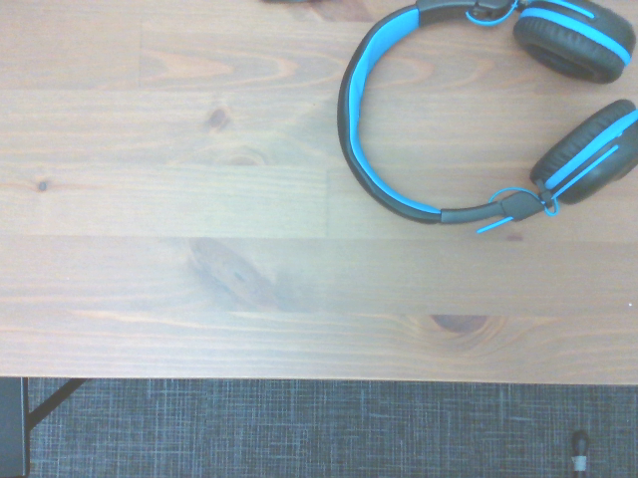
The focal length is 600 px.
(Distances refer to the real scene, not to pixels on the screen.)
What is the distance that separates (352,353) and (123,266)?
0.15m

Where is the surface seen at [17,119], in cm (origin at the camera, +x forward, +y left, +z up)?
(38.0, 18.9, 7.1)

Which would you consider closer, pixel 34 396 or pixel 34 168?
pixel 34 168

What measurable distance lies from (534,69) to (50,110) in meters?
0.30

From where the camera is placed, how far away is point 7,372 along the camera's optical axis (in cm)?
37.0

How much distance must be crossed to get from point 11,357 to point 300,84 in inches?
9.58

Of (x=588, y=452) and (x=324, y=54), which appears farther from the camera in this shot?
(x=588, y=452)

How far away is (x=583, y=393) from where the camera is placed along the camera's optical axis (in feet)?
3.62

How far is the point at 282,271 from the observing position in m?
0.37

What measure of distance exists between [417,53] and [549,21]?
0.263 ft

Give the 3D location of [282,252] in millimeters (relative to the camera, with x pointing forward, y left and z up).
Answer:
(373, 23, -12)

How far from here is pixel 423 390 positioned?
3.635 feet

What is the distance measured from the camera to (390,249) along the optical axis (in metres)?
0.37

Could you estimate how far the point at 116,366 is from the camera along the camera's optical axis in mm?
369

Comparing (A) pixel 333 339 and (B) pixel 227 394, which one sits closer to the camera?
(A) pixel 333 339

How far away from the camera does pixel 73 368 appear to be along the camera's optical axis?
36.9cm

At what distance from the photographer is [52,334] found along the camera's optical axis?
371 mm

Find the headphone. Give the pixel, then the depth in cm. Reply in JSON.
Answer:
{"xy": [582, 157], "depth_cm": 31.8}
